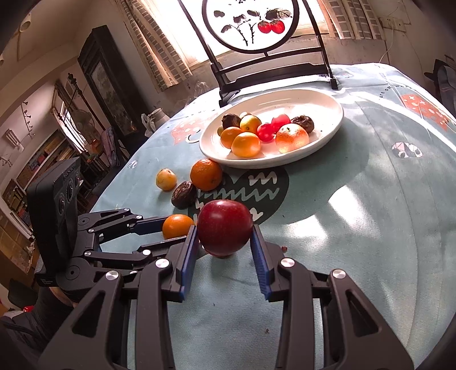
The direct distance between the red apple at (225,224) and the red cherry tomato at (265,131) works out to 19.4 cm.
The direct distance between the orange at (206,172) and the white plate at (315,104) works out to 25.0 cm.
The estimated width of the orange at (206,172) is 4.4 cm.
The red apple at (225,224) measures 3.6 cm across.
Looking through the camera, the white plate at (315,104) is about 28.3 cm away.
